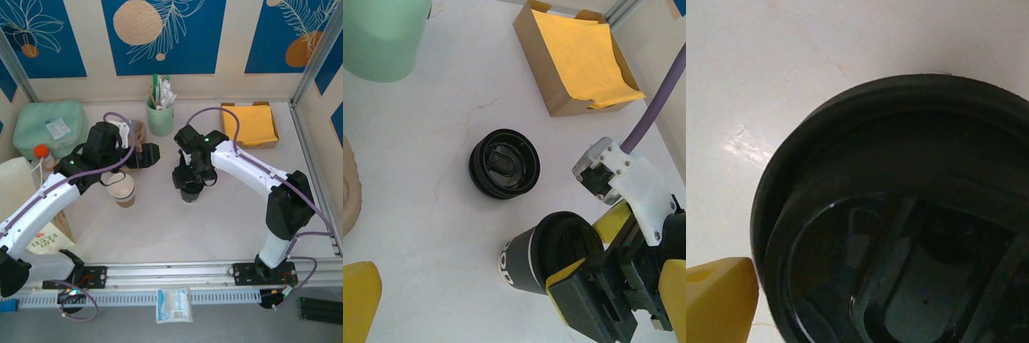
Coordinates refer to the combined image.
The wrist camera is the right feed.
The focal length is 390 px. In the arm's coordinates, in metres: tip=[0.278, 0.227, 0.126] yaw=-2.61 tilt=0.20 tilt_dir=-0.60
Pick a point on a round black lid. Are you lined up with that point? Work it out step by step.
Round black lid: at (928, 238)
Where the gripper would land: (917, 278)
Error right in the image ≈ 0.003 m
Error up in the image ≈ 0.019 m
Image right, in the arm's axes = (cos(yaw), sin(yaw)) = (cos(-2.61), sin(-2.61)) = (-0.862, -0.507)
Image up, in the arm's axes = (-sin(yaw), cos(yaw)) = (0.507, -0.862)
Move = error right × image right + error up × image up = 0.003 × (-0.862, -0.507) + 0.019 × (0.507, -0.862) = (0.007, -0.018) m
Target = tip + move = (0.278, 0.227) + (0.007, -0.018) = (0.285, 0.209) m
Length of the move = √(0.007² + (-0.018)²) = 0.019 m
Lined up (within 0.02 m)? 0.019 < 0.02, so yes
